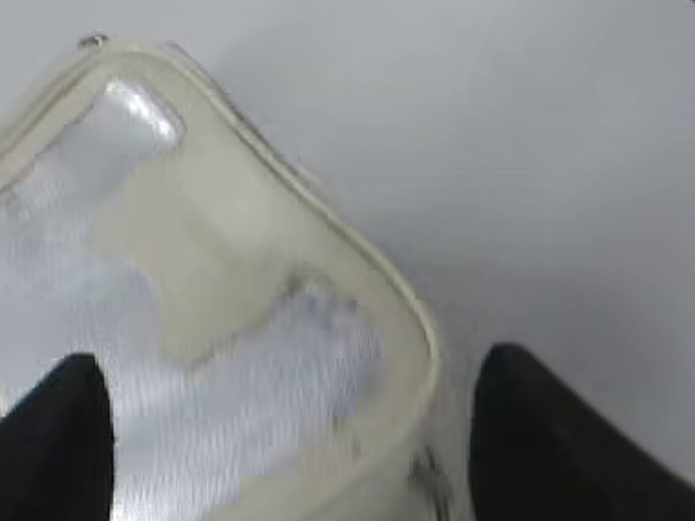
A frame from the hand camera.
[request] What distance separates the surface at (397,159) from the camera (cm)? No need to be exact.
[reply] Roughly 44 centimeters.
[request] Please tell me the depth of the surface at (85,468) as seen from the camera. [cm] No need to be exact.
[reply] 11 centimeters from the camera.
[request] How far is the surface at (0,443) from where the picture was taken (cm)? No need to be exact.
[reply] Its depth is about 9 centimeters.
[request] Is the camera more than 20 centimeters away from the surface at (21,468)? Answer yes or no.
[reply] No.
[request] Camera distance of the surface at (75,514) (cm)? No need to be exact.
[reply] It's 10 centimeters away.
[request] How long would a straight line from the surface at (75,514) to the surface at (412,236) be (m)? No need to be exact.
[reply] Straight line: 0.32 meters.
